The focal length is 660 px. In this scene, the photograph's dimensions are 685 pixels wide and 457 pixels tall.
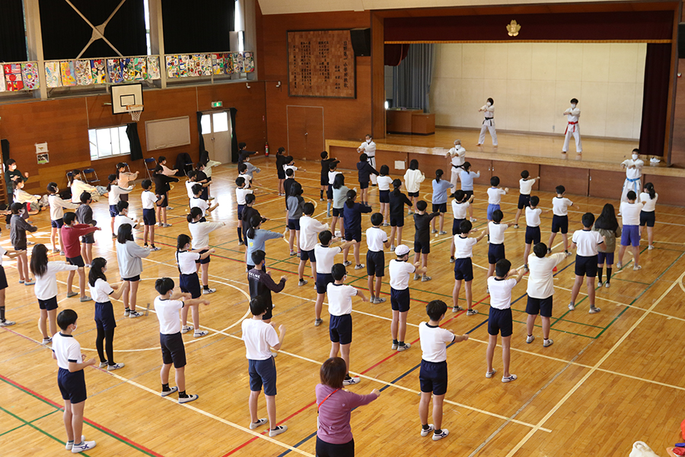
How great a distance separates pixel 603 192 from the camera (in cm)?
1902

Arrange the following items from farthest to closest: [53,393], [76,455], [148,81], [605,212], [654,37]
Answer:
[148,81] → [654,37] → [605,212] → [53,393] → [76,455]

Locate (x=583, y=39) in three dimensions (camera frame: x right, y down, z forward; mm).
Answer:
(7089, -5543, 19438)

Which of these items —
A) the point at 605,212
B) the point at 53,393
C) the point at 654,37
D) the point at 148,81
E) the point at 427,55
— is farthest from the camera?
the point at 427,55

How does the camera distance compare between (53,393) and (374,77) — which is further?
(374,77)

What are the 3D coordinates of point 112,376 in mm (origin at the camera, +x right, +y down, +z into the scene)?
(-3213, 2066, 9219)

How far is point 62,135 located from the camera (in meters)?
20.2

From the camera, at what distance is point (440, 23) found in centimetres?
2170

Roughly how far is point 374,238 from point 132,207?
10969 millimetres

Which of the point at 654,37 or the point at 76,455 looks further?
the point at 654,37

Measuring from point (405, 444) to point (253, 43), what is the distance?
21513mm

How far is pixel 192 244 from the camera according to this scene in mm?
10906

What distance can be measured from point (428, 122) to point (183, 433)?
19.1 m

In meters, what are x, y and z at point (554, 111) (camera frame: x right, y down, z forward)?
(8.06, -4.44, 25.12)

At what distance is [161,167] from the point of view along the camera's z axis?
15852mm

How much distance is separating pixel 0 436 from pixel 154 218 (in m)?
7.18

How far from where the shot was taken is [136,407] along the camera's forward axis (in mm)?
8391

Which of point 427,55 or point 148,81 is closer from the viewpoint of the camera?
point 148,81

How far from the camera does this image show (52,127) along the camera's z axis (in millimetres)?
19938

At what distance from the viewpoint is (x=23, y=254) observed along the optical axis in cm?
1205

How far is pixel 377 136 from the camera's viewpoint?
23969 mm

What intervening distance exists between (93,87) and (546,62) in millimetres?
16337

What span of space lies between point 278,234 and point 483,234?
3.30 m
